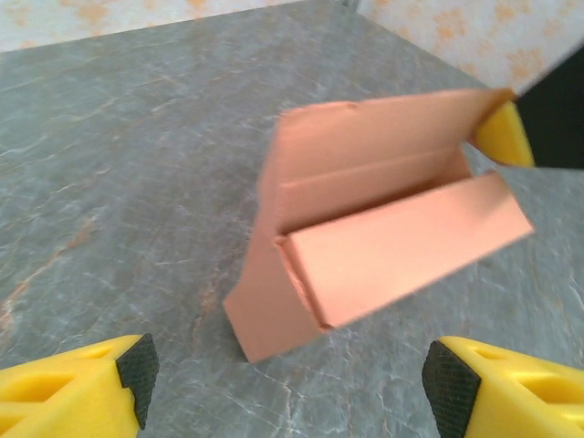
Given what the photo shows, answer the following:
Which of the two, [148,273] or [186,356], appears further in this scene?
[148,273]

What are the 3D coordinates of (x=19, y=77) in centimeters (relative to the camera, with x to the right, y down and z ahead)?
(-25.5, -13.6, 33.8)

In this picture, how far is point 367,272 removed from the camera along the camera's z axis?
14.6cm

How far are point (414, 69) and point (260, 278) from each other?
0.50 metres

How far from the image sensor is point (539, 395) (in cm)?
7.1

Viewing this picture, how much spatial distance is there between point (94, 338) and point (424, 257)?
0.19m

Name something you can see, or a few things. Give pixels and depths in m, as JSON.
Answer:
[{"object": "box", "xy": [383, 246], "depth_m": 0.154}]

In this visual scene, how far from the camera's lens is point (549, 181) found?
1.377ft

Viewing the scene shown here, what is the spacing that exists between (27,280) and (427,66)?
22.87 inches

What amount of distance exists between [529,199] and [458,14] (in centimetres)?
37.8

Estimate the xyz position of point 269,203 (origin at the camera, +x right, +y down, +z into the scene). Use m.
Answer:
(-0.007, -0.006, 0.142)

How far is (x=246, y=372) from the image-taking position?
0.21 meters

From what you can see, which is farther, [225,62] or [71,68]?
[225,62]

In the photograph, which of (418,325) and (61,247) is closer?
(61,247)

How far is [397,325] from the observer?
25.4cm

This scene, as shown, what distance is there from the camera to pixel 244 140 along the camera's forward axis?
348 millimetres

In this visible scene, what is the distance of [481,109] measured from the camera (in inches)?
7.40

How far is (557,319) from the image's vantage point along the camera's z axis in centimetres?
28.8
